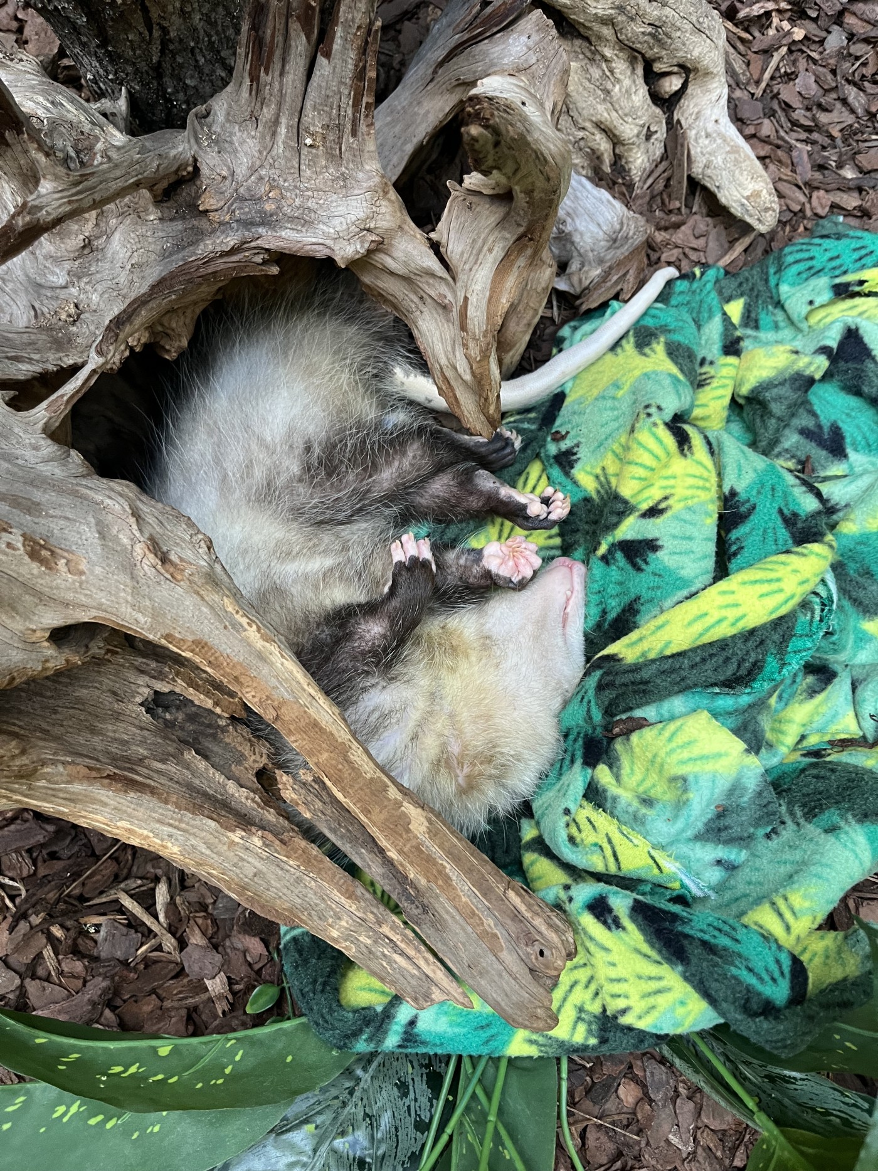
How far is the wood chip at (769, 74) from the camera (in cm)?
59.3
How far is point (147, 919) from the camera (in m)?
0.497
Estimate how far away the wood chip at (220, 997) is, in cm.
48.8
